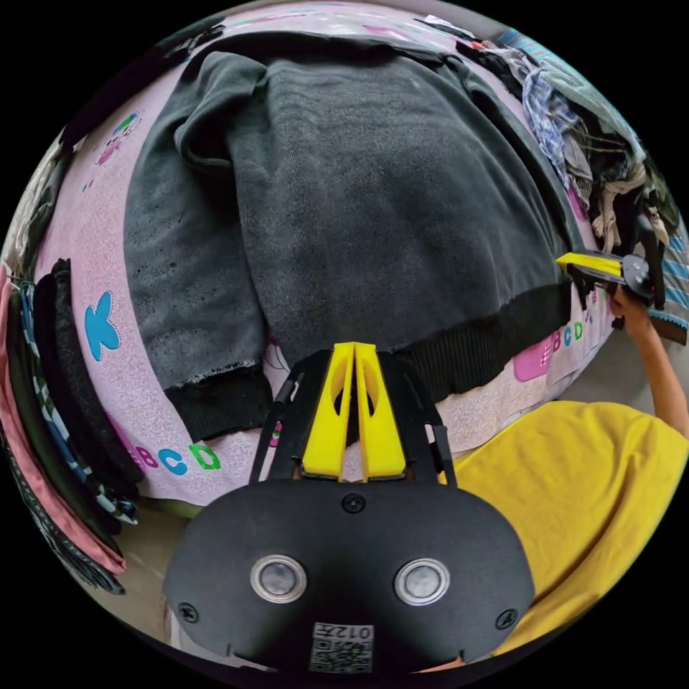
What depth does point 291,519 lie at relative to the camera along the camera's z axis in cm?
4.2

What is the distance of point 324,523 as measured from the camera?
42mm

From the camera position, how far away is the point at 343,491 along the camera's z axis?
49mm

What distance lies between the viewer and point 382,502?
0.046 meters

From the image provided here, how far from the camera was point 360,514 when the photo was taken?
4.4cm

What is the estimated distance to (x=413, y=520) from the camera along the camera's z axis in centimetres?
4.1

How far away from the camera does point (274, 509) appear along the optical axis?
1.71 inches

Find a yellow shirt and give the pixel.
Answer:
[581,495]

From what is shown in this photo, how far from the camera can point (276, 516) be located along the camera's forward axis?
42 mm
